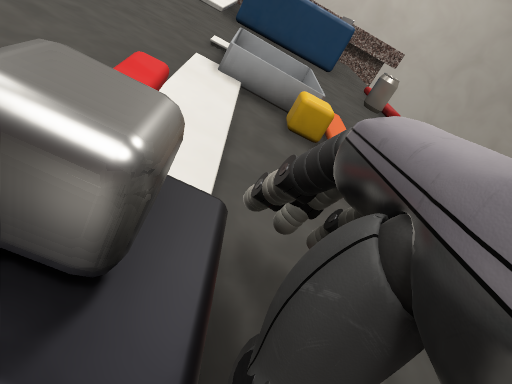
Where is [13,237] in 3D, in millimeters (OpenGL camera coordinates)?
(-64, -12, -104)

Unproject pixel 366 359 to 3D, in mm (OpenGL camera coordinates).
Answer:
(21, -32, -75)

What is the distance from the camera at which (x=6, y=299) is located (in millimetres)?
103

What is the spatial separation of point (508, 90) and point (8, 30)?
549.5 centimetres

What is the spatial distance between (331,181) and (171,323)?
0.239 feet

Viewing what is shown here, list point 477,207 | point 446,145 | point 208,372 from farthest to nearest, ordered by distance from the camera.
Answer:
point 208,372 > point 446,145 > point 477,207

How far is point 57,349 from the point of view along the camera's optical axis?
0.098 meters

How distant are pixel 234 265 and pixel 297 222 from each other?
5.4 cm

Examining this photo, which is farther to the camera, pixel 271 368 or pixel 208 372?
pixel 208 372

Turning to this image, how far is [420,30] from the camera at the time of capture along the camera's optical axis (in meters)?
4.393

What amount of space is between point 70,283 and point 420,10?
4999 mm

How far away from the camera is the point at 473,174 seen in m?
0.068

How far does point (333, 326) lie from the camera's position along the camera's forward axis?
76mm

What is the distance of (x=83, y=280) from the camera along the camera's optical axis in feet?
0.390

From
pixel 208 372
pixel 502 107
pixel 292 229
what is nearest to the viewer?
pixel 208 372

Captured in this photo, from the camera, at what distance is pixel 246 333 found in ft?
0.641

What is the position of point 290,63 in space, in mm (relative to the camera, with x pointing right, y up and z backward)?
(68, 252, -770)

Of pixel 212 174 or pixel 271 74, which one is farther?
pixel 271 74

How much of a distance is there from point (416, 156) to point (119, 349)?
0.090m

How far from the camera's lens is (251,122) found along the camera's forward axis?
0.478m

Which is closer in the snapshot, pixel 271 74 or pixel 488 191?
pixel 488 191

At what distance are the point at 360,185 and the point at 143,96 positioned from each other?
7.2cm

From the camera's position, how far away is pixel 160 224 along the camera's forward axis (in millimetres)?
159
